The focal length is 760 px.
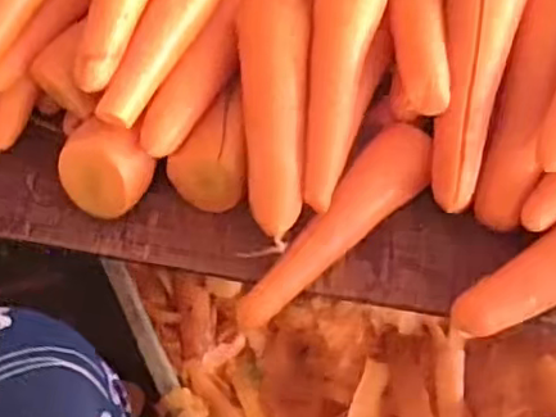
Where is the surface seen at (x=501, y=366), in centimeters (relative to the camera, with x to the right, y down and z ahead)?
(16.1, 11.6, 57.5)

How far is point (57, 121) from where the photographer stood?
1.834ft

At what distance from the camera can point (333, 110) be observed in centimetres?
50.2

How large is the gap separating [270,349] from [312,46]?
9.47 inches

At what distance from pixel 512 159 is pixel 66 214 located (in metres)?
0.31

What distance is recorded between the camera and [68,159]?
19.86 inches

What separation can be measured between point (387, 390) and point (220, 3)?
30.8cm

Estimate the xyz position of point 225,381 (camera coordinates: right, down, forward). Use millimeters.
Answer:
(-43, 134, 582)

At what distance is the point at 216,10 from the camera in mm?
530

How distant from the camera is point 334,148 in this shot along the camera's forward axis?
49.7 cm

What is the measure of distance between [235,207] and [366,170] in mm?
92

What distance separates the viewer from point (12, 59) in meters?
0.51

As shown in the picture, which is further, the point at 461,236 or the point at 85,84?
the point at 461,236

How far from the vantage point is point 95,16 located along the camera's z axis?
489 mm

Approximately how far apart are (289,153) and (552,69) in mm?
181

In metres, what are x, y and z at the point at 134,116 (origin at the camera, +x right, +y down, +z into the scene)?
(-0.096, -0.060, 0.489)

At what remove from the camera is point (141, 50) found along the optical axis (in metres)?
0.50

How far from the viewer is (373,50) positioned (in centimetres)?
53.9

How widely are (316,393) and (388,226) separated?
0.501 feet
